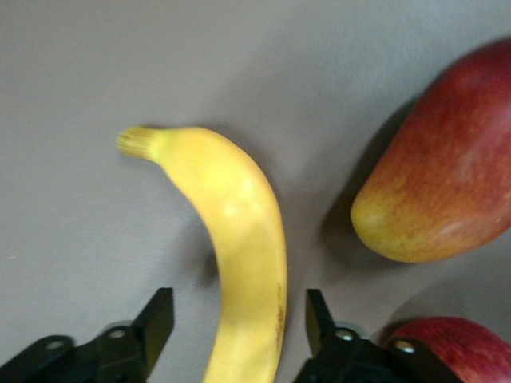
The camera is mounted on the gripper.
Determine whether the banana @ (239, 254) is within 2.4 inches of the end-effector fingertips.
(A) No
(B) Yes
Answer: B
